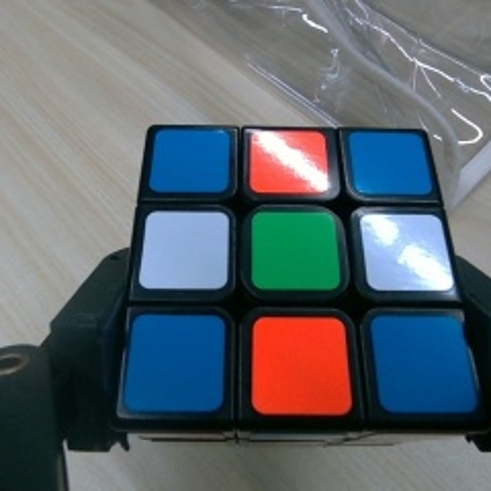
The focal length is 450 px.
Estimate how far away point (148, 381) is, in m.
0.07
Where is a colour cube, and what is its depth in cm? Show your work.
Pixel: (297, 340)
Endpoints: (129, 285), (457, 285)
Span in the image = 457 - 129 = 328 px
True span ≈ 5.7 cm
Depth = focal length * true span / span in the image = 450 * 5.7 / 328 = 7.8 cm
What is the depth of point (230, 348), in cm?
7.1
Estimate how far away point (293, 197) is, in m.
0.09
